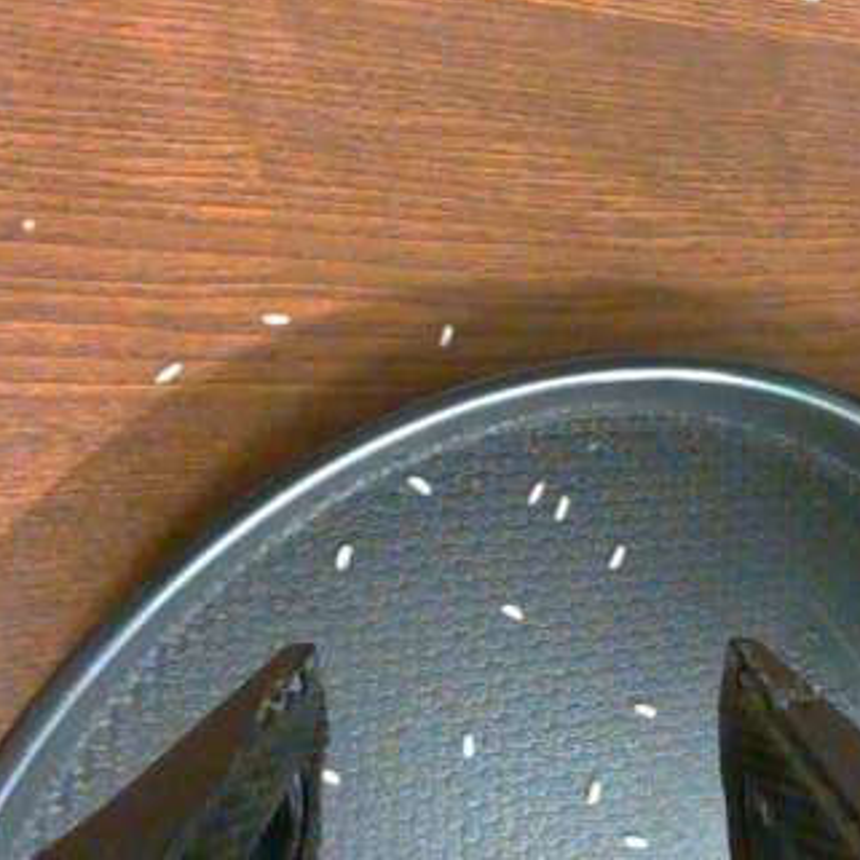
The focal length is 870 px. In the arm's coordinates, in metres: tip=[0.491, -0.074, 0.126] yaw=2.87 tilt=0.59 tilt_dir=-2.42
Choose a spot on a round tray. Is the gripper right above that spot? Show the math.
Round tray: pixel (810, 534)
Going straight down, the gripper lands at: (349, 528)
Gap right in the image ≈ 0.140 m
Gap up in the image ≈ -0.009 m
Image right, in the arm's axes = (cos(yaw), sin(yaw)) = (cos(2.87), sin(2.87)) = (-0.963, 0.268)
Image up, in the arm's axes = (-sin(yaw), cos(yaw)) = (-0.268, -0.963)
Move = gap right · image right + gap up · image up = 0.140 · (-0.963, 0.268) + (-0.009) · (-0.268, -0.963) = (-0.132, 0.046) m
Target = tip + move = (0.491, -0.074) + (-0.132, 0.046) = (0.359, -0.028) m
Length of the move = √((-0.132)² + 0.046²) = 0.140 m
Lined up (within 0.02 m)? 0.140 ≥ 0.02, so no
